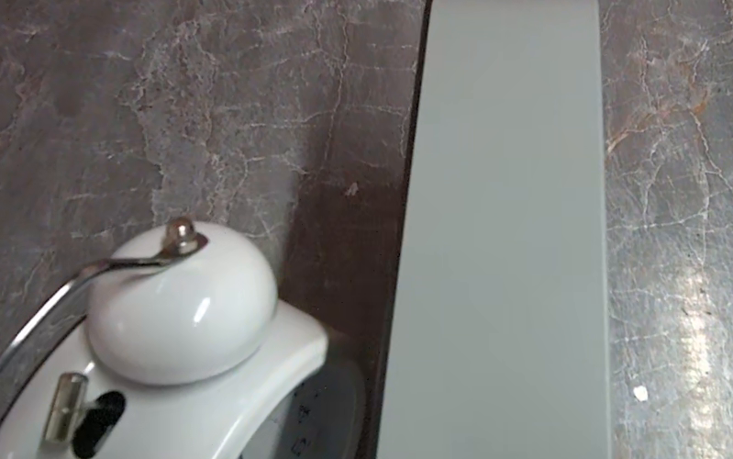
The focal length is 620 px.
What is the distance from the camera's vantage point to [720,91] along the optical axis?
240 mm

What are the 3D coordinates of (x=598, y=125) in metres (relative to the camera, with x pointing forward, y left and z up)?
(0.127, -0.051, 0.021)

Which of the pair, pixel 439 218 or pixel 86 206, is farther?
pixel 86 206

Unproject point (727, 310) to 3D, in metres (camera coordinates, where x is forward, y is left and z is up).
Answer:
(0.208, -0.131, -0.028)

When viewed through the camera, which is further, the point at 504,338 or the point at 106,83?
the point at 106,83

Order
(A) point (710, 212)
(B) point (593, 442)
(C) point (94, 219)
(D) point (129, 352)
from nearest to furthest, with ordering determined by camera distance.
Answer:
1. (B) point (593, 442)
2. (D) point (129, 352)
3. (A) point (710, 212)
4. (C) point (94, 219)

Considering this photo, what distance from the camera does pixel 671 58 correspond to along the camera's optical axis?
0.25m

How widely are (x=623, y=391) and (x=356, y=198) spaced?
11.7 centimetres

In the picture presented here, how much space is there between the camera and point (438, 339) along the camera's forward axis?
4.55 inches

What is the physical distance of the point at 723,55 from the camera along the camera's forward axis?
0.25 meters

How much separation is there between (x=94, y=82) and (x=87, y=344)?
17.3cm

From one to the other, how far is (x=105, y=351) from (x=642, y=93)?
215mm

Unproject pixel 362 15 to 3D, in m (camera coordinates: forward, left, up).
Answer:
(0.276, 0.000, 0.091)

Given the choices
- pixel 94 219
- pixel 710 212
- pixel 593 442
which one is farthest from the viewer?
pixel 94 219

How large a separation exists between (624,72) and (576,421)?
0.615 feet

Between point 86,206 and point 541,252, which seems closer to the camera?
point 541,252

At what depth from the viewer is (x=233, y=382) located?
136mm

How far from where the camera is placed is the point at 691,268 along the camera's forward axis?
215 millimetres

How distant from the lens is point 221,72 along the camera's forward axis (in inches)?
10.76

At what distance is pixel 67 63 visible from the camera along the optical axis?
0.28 meters

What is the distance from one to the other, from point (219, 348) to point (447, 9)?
0.284ft

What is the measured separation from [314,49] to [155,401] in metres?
0.18

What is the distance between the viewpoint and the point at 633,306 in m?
0.21
